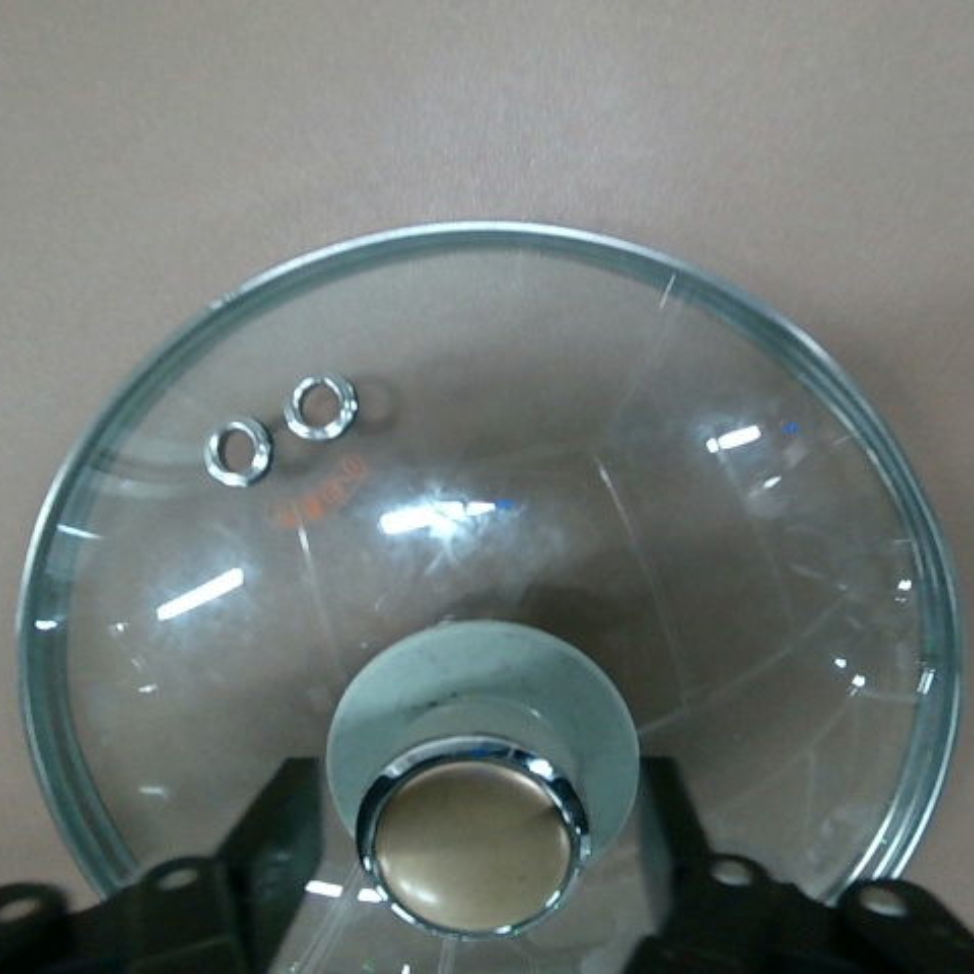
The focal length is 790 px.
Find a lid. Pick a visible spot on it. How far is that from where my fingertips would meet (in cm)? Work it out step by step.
Where the fingertips would meet: pixel (478, 793), depth ≈ 16.4 cm
Lid: pixel (542, 427), depth ≈ 19.2 cm
Ahead = object depth - fingertip depth = 19.2 - 16.4 = 2.8 cm
Right of the fingertips ≈ 1.4 cm
Down from the fingertips ≈ -7.9 cm
Distance = sqrt(ahead^2 + right^2 + down^2) = sqrt(2.8^2 + 1.4^2 + (-7.9)^2) = 8.5 cm
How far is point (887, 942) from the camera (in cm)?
9.6
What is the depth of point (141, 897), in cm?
10.7
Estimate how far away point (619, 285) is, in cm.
18.5
